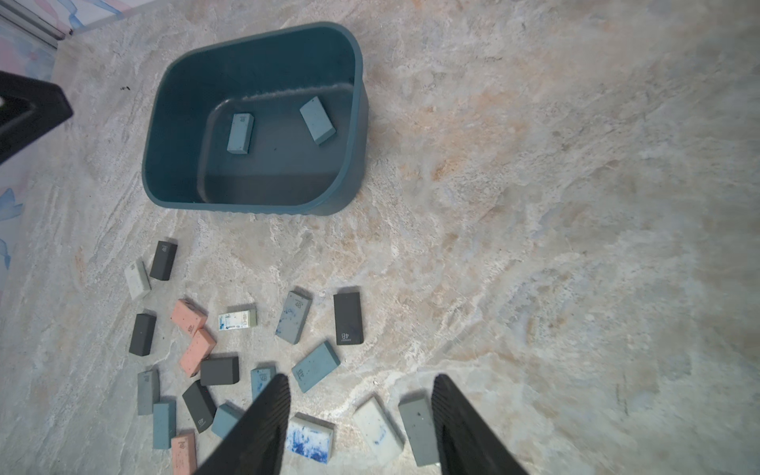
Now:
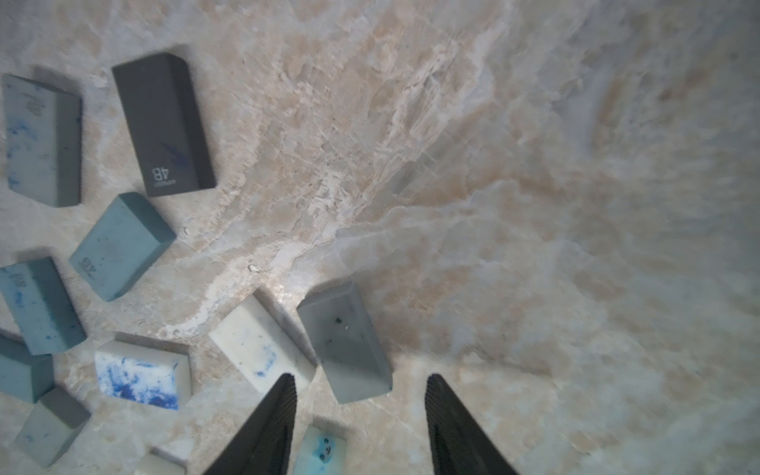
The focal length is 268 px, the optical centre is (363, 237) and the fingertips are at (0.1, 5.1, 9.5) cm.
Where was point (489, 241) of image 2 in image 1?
[489, 380]
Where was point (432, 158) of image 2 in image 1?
[459, 340]
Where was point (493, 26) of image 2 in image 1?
[479, 294]
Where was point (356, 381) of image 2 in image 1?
[427, 452]
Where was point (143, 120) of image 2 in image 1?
[342, 314]
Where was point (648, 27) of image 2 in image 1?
[537, 301]
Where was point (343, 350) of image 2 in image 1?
[420, 432]
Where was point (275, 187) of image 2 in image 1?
[390, 344]
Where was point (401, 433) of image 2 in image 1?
out of view
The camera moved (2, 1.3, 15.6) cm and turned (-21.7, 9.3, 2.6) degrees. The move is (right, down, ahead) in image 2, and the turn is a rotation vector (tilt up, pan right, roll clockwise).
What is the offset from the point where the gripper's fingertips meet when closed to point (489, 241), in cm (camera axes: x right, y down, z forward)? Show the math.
In image 1: (489, 380)
Lens distortion: small, but non-square pixels can throw off triangulation
Estimated depth: about 9.8 cm
Right of the camera = (x - centre x) * depth / focal length = (489 - 363) * 9.8 / 268 = 4.6 cm
Down from the camera = (y - centre y) * depth / focal length = (241 - 237) * 9.8 / 268 = 0.1 cm
From the fingertips = (right, down, depth) - fingertips = (4.6, 0.1, 9.8) - (0.1, 5.1, 9.5) = (4.5, -5.0, 0.3) cm
Would closing now pinch that exact spot? no
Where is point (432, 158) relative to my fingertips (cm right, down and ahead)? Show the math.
In image 1: (459, 340)
Lens distortion: small, but non-square pixels can throw off triangulation
Estimated depth: about 9.5 cm
Right of the camera: about 2.4 cm
Down from the camera: about -2.6 cm
From the fingertips = (right, down, depth) - fingertips = (2.4, -2.6, 9.5) - (0.1, 5.1, 9.5) = (2.3, -7.7, 0.0) cm
Would closing now pinch that exact spot? no
